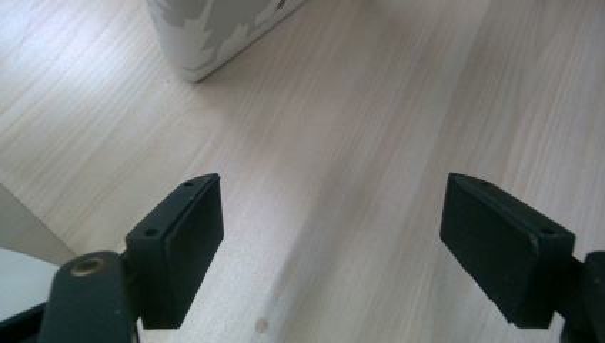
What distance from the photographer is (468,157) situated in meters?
0.175

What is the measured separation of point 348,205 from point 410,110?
0.072 meters

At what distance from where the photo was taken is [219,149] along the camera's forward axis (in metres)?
0.185

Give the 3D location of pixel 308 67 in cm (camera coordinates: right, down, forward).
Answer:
(0.4, -6.9, 20.5)

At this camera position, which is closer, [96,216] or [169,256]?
[169,256]

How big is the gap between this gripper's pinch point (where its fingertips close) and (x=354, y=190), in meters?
0.061

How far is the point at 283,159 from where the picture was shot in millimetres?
180

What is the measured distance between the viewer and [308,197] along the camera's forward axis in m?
0.171

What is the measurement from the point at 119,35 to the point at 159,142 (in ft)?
0.329

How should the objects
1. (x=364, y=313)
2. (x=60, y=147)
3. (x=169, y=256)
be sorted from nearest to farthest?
(x=169, y=256)
(x=364, y=313)
(x=60, y=147)

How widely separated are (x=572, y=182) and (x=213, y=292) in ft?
0.653

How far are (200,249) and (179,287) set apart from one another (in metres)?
0.014

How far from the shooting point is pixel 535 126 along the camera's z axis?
0.180 m

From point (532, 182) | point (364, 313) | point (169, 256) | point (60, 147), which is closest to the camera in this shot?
point (169, 256)

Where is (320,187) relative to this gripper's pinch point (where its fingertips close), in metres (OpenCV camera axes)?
(0.000, 0.002, 0.059)

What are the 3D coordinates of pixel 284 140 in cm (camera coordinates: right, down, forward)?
(-1.1, -1.8, 18.5)

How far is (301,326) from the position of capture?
0.482 feet

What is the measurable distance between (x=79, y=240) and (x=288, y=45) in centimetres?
17.5

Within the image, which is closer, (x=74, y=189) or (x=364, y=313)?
(x=364, y=313)

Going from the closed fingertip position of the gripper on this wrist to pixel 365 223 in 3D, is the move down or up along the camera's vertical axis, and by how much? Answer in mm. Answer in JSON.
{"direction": "down", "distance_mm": 20}

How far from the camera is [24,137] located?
19.5 centimetres

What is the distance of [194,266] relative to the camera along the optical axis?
0.267 feet

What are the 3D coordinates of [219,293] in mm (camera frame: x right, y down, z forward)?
(-42, 61, 154)

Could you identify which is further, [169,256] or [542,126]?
[542,126]

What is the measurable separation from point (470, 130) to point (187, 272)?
0.172 meters

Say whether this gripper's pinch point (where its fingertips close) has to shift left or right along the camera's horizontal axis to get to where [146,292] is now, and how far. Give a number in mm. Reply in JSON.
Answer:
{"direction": "left", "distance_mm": 45}

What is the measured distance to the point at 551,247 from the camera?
0.061 m
